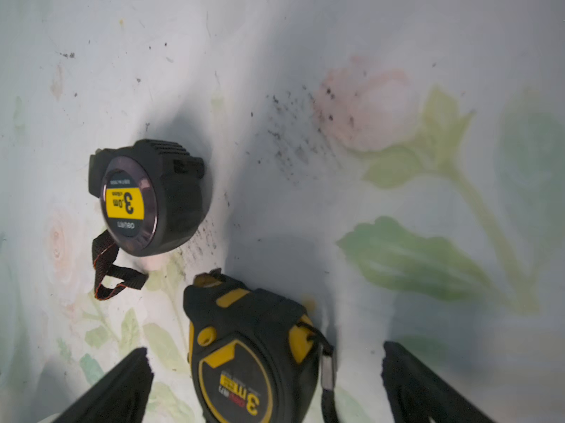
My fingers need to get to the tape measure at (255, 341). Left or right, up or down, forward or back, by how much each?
left 0.3 centimetres, then up 0.5 centimetres, then forward 0.2 centimetres
